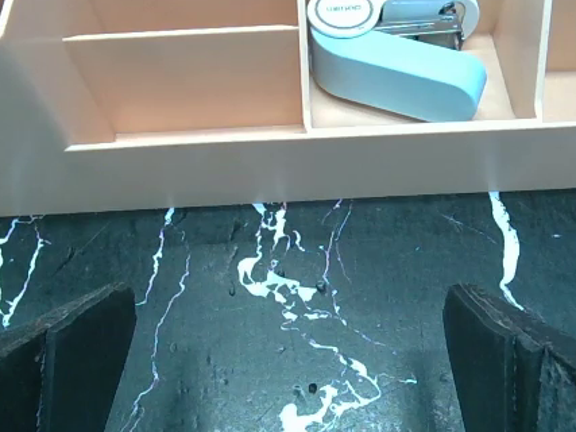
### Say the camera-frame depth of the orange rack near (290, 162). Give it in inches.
Approx. 8 inches

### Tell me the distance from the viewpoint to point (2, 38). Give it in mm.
Approx. 144 millimetres

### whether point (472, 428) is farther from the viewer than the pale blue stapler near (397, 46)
No

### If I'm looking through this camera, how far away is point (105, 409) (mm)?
Approx. 129 millimetres

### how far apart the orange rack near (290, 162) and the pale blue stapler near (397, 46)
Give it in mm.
Approx. 54 millimetres

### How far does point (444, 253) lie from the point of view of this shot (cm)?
Approx. 20 centimetres

